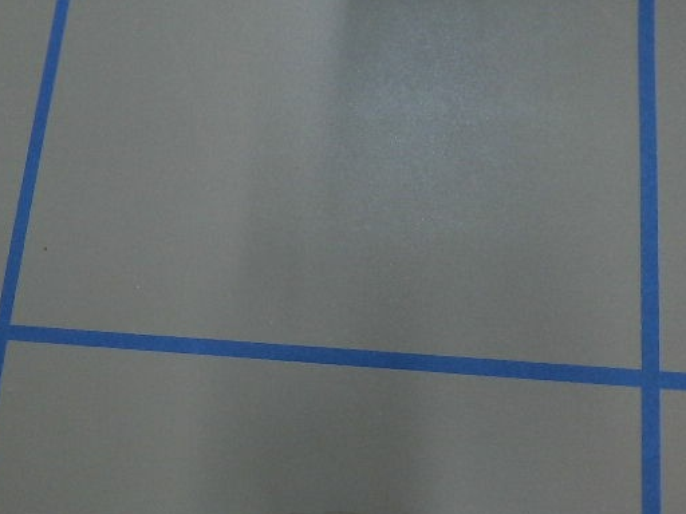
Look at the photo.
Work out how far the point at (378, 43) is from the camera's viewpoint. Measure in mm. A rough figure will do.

417

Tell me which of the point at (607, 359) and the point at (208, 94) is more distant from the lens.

point at (208, 94)

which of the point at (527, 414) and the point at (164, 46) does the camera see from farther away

point at (164, 46)

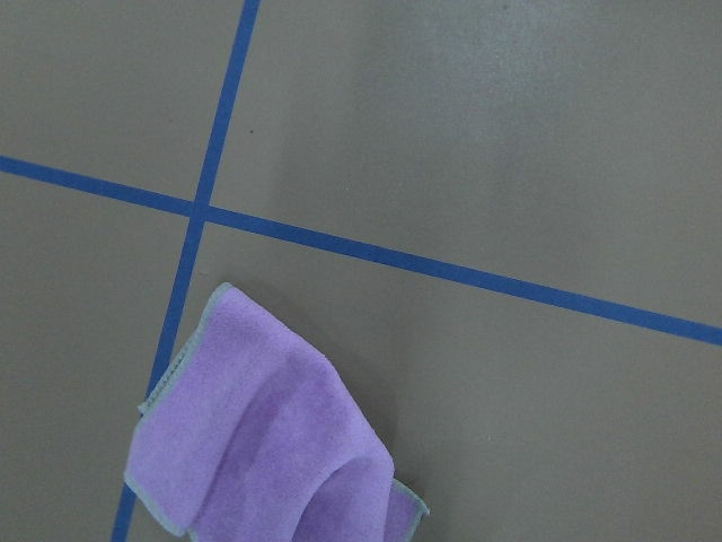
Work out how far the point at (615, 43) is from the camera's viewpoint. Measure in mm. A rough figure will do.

314

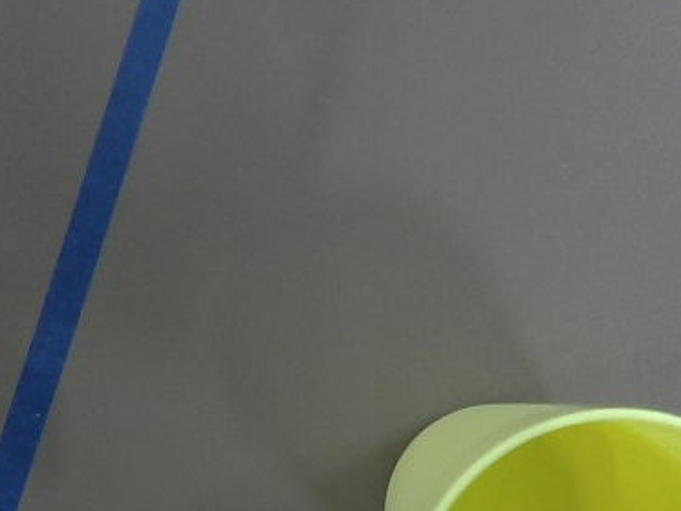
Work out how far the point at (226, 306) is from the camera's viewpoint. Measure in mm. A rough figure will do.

223

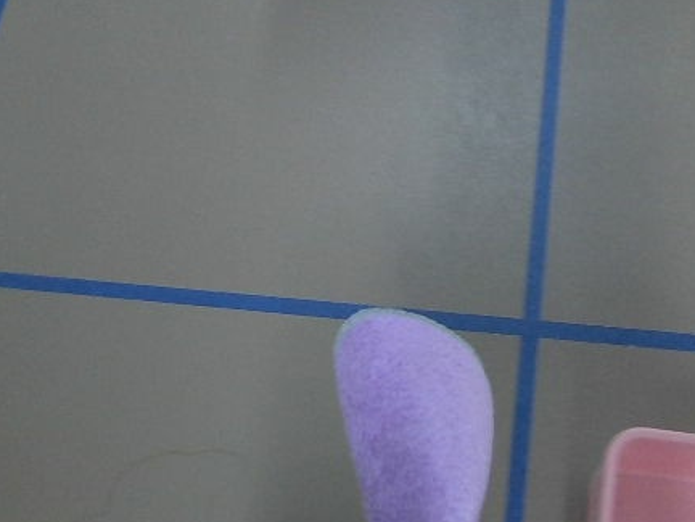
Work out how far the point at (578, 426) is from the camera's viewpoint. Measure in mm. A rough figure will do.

412

